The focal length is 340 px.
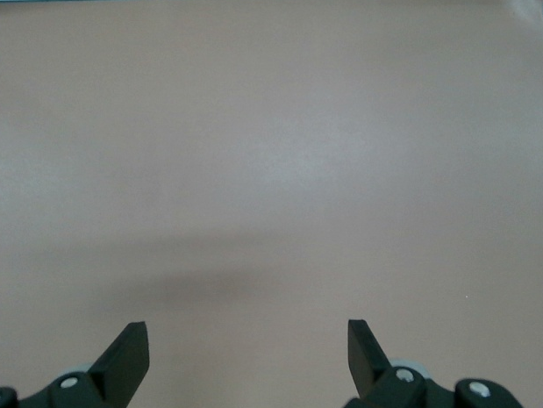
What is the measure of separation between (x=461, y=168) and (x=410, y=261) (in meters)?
0.20

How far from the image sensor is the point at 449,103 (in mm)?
631

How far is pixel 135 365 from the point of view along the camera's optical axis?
0.447 ft

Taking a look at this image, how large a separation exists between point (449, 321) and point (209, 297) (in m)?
0.46

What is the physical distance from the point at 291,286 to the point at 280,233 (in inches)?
4.03

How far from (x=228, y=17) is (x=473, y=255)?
0.64 m

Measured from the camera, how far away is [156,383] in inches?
25.32

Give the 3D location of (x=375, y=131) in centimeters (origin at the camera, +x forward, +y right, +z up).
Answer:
(63.0, 19.2, 13.5)

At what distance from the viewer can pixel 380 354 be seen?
0.12 metres

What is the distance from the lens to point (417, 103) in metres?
0.63

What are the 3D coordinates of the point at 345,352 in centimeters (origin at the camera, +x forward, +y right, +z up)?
(64.8, 14.1, -28.4)

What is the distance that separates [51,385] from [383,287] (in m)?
0.62

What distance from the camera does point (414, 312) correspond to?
0.65m

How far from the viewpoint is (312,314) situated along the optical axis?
64.4 centimetres

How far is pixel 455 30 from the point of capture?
62.5cm

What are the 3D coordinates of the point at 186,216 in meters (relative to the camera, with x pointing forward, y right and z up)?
(0.630, -0.158, -0.023)

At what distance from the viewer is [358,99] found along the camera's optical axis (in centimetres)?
62.7

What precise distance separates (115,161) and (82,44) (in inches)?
8.65
